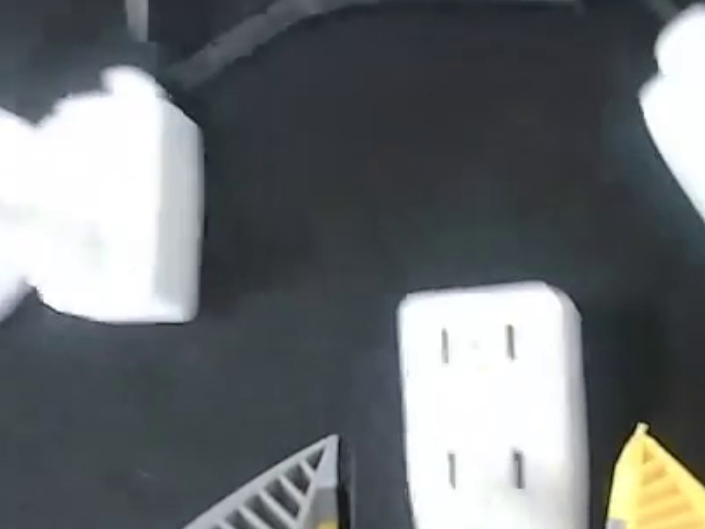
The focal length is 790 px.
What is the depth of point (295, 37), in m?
0.19
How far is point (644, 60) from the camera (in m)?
0.15
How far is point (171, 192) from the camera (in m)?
0.18
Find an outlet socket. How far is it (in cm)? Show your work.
Pixel: (492, 421)
Edge pixels: (405, 466), (586, 454)
Span in the image = √((586 - 405)² + (466 - 454)²) = 181 px
Actual span ≈ 3.1 cm
Distance = focal length · actual span / span in the image = 790 · 3.1 / 181 = 13.5 cm
